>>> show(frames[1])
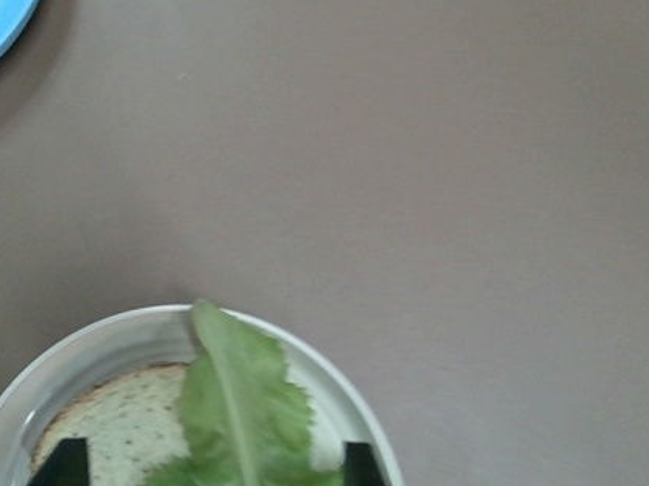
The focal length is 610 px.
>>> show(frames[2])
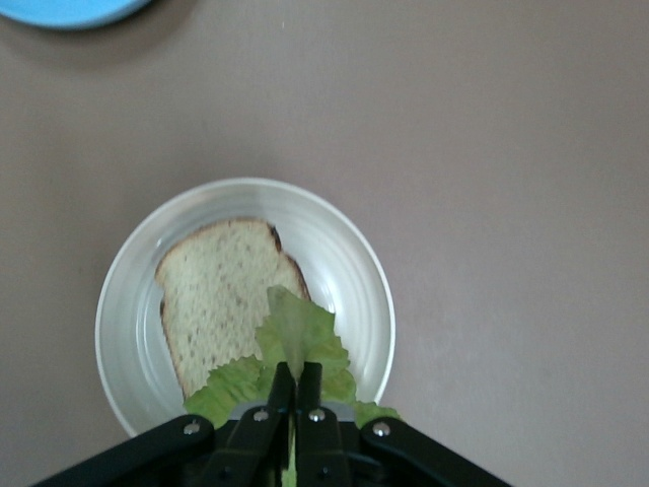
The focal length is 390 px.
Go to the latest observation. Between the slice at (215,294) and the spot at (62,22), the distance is 23.4 cm.
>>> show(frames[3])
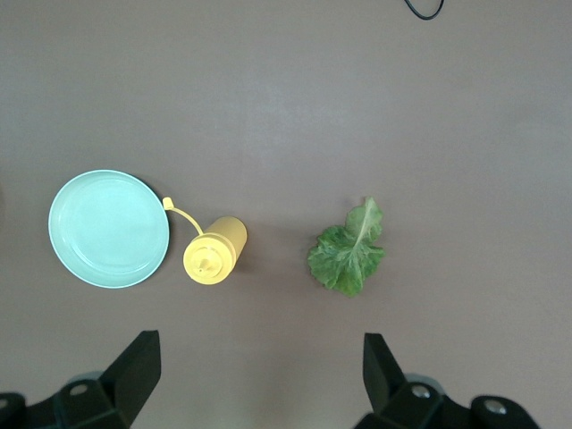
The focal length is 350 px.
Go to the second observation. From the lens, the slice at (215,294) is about 26.8 cm away.
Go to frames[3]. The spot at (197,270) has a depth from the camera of 42.3 cm.
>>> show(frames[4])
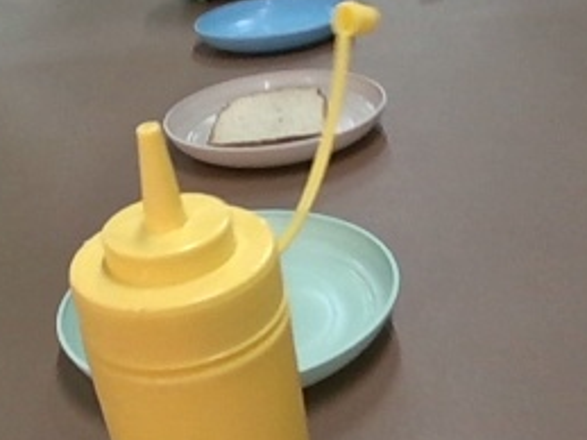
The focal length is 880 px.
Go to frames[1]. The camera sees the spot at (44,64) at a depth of 32.4 cm.
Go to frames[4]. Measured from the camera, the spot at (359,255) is 54.1 cm away.
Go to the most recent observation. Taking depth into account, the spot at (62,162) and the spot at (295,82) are 23.6 cm apart.
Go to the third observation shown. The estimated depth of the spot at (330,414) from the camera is 64.7 cm.
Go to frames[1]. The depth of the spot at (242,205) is 31.3 cm.
